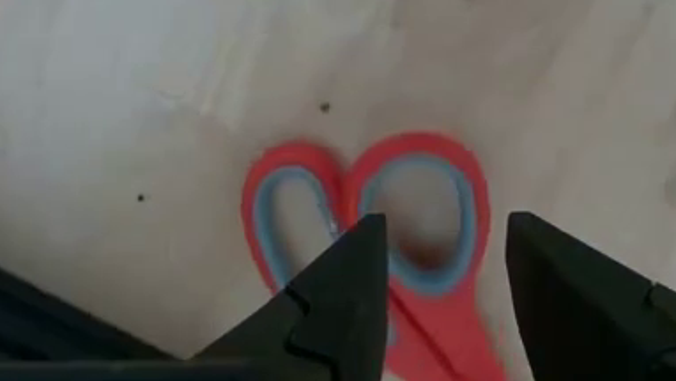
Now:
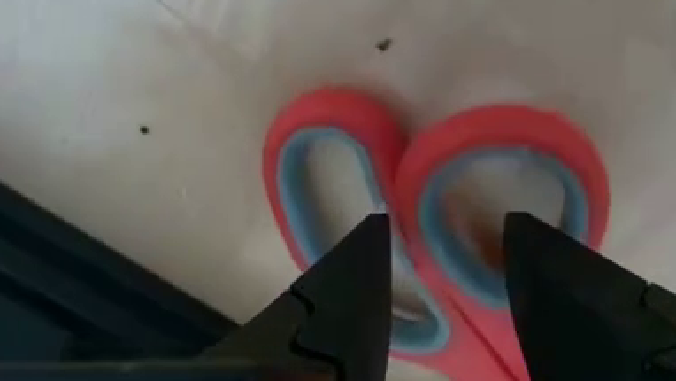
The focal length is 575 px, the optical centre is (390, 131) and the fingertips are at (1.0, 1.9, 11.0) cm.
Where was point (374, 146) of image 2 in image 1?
[324, 176]
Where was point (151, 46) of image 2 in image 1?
[152, 129]
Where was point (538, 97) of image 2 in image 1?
[434, 127]
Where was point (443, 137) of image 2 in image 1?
[371, 161]
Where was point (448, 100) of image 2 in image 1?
[372, 136]
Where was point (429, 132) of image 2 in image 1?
[362, 158]
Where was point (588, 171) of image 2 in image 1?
[472, 174]
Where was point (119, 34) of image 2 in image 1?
[127, 122]
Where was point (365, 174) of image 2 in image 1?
[318, 200]
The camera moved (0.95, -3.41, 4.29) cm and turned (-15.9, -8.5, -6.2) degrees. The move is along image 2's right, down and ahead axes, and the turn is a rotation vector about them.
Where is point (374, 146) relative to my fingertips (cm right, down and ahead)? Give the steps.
Same point in image 1: (324, 176)
Lens distortion: small
With the camera's turn undone = (324, 176) rotated by (15.9, 8.5, 6.2) degrees = (414, 12)
Parallax in y = 12 − 146 = -134 px
Pixels from centre = 12 − 131 = -119 px
Depth = (focal length × move down − pixels from centre × move ahead) / parallax = (575 × (-3.41) − (-119) × 4.29) / (-134) = (-1960.75 − (-510.51)) / (-134) = -1450.24 / (-134) = 10.8 cm
Right of the camera = (x − centre x) × depth / focal length = (374 − 390) × 10.8 / 575 = -0.3 cm
Down from the camera = (y − centre y) × depth / focal length = (146 − 131) × 10.8 / 575 = 0.3 cm
Offset = (right, down, depth) − fingertips = (-0.3, 0.3, 10.8) − (1.0, 1.9, 11.0) = (-1.3, -1.6, -0.2) cm
Would closing now pinch that exact spot? maybe
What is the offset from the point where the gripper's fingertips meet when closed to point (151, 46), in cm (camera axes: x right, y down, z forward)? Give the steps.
Same point in image 1: (152, 129)
Lens distortion: small
With the camera's turn undone = (152, 129) rotated by (15.9, 8.5, 6.2) degrees = (249, -52)
Parallax in x = 249 − 151 = 98 px
Pixels from centre = 249 − 390 = -141 px
Depth = (focal length × move right − pixels from centre × move ahead) / parallax = (575 × 0.95 − (-141) × 4.29) / 98 = (546.25 − (-604.89)) / 98 = 1151.14 / 98 = 11.7 cm
Right of the camera = (x − centre x) × depth / focal length = (151 − 390) × 11.7 / 575 = -4.9 cm
Down from the camera = (y − centre y) × depth / focal length = (46 − 131) × 11.7 / 575 = -1.7 cm
Offset = (right, down, depth) − fingertips = (-4.9, -1.7, 11.7) − (1.0, 1.9, 11.0) = (-5.9, -3.6, 0.7) cm
Would closing now pinch that exact spot? no
